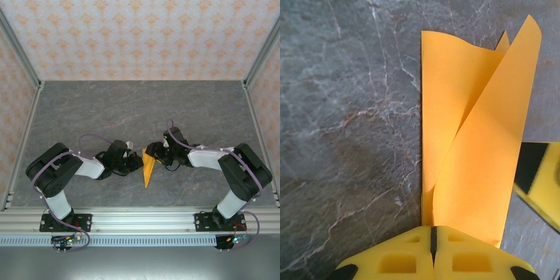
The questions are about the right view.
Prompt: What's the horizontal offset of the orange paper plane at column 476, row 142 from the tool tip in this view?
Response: 19 mm to the right

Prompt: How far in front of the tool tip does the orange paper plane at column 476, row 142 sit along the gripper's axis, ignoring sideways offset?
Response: Approx. 29 mm

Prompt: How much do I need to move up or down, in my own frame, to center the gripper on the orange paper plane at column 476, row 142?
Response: 28 mm up

